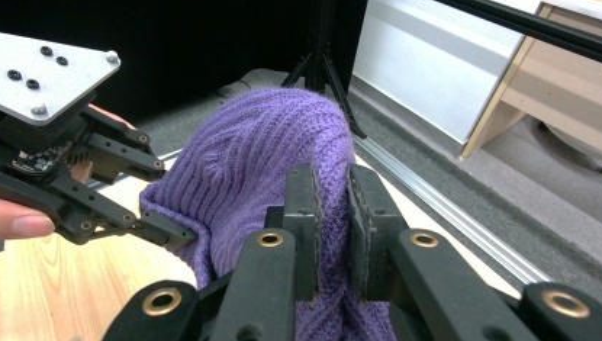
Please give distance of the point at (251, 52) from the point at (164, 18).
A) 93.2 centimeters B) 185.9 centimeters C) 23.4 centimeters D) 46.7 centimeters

D

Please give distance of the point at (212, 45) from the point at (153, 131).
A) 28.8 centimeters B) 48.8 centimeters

B

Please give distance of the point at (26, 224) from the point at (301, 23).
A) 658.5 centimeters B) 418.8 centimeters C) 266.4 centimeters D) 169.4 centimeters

D

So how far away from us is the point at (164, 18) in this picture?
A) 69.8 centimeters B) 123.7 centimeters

B

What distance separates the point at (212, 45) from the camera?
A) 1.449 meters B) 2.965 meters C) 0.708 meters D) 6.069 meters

A

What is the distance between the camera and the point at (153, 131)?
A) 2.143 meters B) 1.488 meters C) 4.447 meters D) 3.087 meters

B

